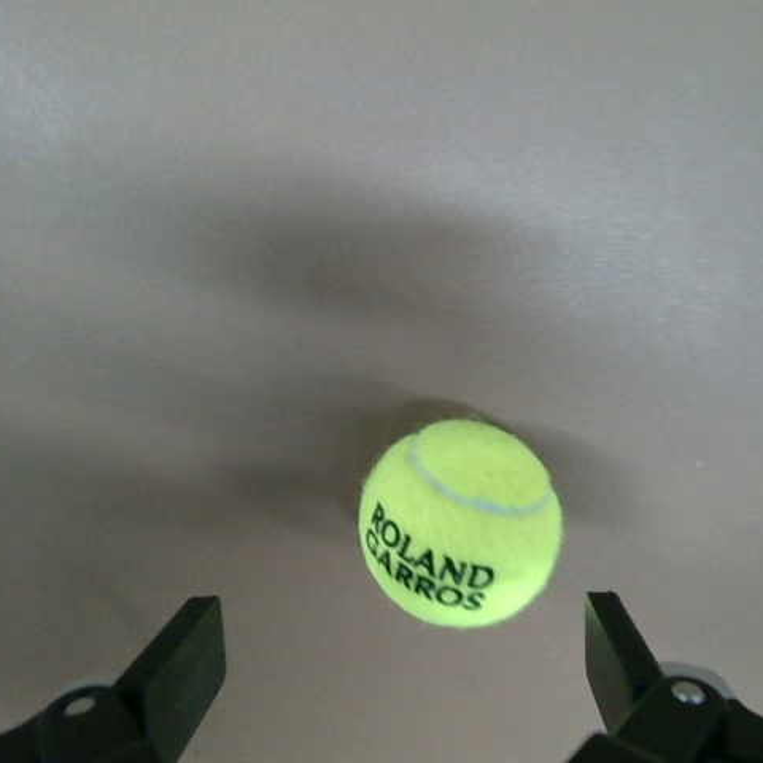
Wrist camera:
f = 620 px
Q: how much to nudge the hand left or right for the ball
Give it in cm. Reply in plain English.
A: Centering the tool tip on the ball calls for a sideways translation of 1.6 cm to the right.
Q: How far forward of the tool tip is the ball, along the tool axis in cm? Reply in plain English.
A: The gripper's remaining advance to be level with the ball is 2.0 cm.
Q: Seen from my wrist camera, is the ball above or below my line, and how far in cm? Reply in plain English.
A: From the hand camera's perspective, the ball is offset from the gripper centerline by 2.0 cm up.
